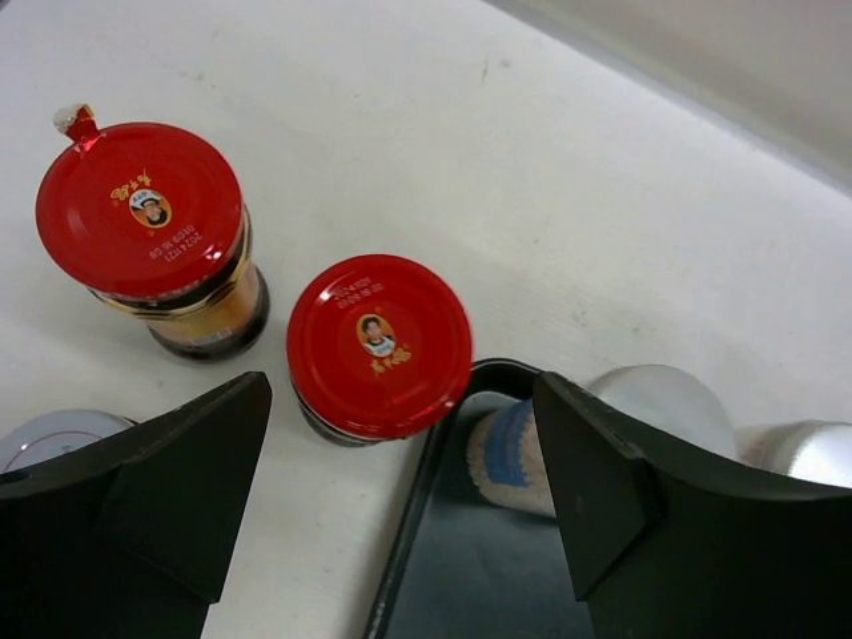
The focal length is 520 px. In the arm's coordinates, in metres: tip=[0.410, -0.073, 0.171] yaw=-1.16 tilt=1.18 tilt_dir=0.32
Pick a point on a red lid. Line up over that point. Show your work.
Red lid: at (380, 346)
Going straight down, the gripper lands at: (385, 398)
Gap right in the image ≈ -0.002 m
Gap up in the image ≈ 0.017 m
Image right, in the arm's axes = (cos(yaw), sin(yaw)) = (cos(-1.16), sin(-1.16)) = (0.399, -0.917)
Image up, in the arm's axes = (-sin(yaw), cos(yaw)) = (0.917, 0.399)
Move = gap right * image right + gap up * image up = -0.002 * (0.399, -0.917) + 0.017 * (0.917, 0.399) = (0.015, 0.009) m
Target = tip + move = (0.410, -0.073) + (0.015, 0.009) = (0.425, -0.064) m
Distance to move = sqrt(0.015^2 + 0.009^2) = 0.017 m
Lined up to begin with (within 0.02 m)? 0.017 < 0.02, so yes
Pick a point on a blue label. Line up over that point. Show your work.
Blue label: at (503, 469)
Going straight down, the gripper lands at: (385, 398)
Gap right in the image ≈ 0.067 m
Gap up in the image ≈ -0.022 m
Image right, in the arm's axes = (cos(yaw), sin(yaw)) = (cos(-1.16), sin(-1.16)) = (0.399, -0.917)
Image up, in the arm's axes = (-sin(yaw), cos(yaw)) = (0.917, 0.399)
Move = gap right * image right + gap up * image up = 0.067 * (0.399, -0.917) + (-0.022) * (0.917, 0.399) = (0.007, -0.070) m
Target = tip + move = (0.410, -0.073) + (0.007, -0.070) = (0.417, -0.143) m
Distance to move = sqrt(0.007^2 + (-0.070)^2) = 0.070 m
Lined up to begin with (within 0.02 m)? 0.070 >= 0.02, so no
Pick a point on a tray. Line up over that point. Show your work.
Tray: at (477, 569)
Going straight down, the gripper lands at: (385, 398)
Gap right in the image ≈ 0.075 m
Gap up in the image ≈ -0.076 m
Image right, in the arm's axes = (cos(yaw), sin(yaw)) = (cos(-1.16), sin(-1.16)) = (0.399, -0.917)
Image up, in the arm's axes = (-sin(yaw), cos(yaw)) = (0.917, 0.399)
Move = gap right * image right + gap up * image up = 0.075 * (0.399, -0.917) + (-0.076) * (0.917, 0.399) = (-0.040, -0.099) m
Target = tip + move = (0.410, -0.073) + (-0.040, -0.099) = (0.370, -0.172) m
Distance to move = sqrt((-0.040)^2 + (-0.099)^2) = 0.107 m
Lined up to begin with (within 0.02 m)? 0.107 >= 0.02, so no
